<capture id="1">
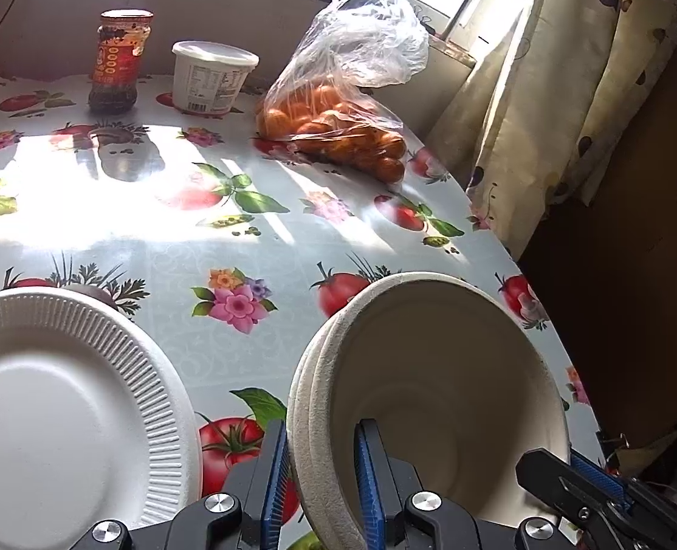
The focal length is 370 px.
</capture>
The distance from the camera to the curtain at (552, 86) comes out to 52 centimeters.
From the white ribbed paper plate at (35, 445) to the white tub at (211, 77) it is 44 centimeters.
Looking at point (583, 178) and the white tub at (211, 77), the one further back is point (583, 178).
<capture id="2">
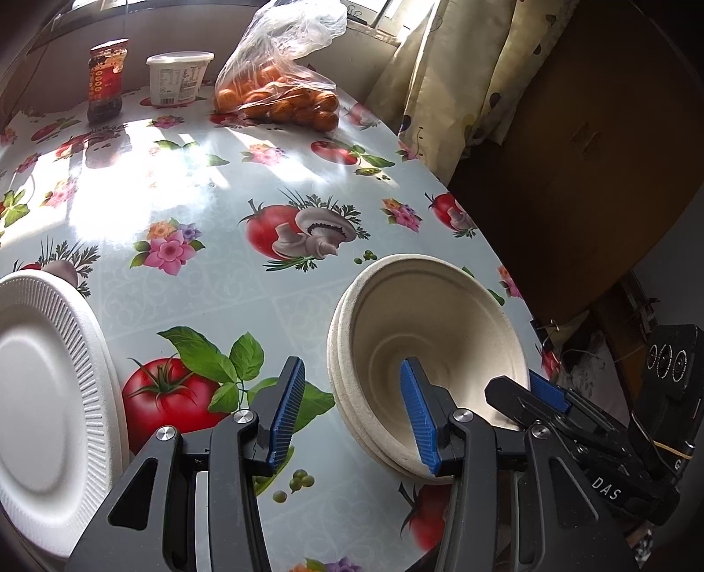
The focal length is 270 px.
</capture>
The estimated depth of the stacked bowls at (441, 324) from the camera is 18 centimeters.
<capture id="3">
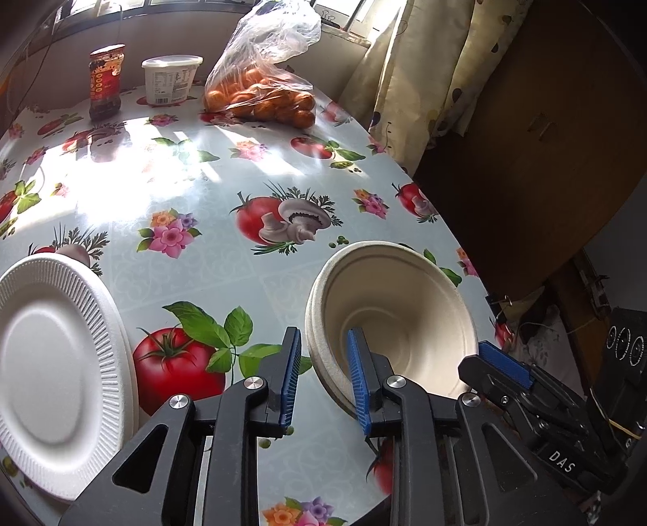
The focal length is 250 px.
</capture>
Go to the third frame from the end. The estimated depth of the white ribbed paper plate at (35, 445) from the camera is 12 centimeters.
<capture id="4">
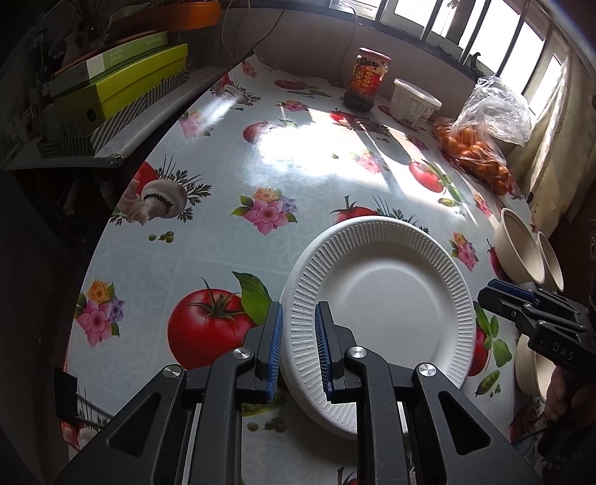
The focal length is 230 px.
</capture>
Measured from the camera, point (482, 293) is 14 centimeters away.
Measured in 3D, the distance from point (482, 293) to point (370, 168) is 21 centimeters.
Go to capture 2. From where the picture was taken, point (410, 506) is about 13 centimeters away.
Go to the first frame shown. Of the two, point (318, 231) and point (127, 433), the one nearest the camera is point (127, 433).
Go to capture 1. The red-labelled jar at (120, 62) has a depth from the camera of 34 centimeters.
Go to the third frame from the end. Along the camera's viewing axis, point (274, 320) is 17 centimeters out.
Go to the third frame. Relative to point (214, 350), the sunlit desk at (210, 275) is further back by 3 centimeters.
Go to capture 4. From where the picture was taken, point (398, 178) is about 28 centimeters away.
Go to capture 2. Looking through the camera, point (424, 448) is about 7 centimeters away.
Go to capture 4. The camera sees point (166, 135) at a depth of 22 centimeters.
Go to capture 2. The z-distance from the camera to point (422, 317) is 18 centimeters.
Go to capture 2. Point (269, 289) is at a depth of 18 centimeters.
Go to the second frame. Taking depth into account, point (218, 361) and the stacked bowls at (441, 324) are 15 centimeters apart.
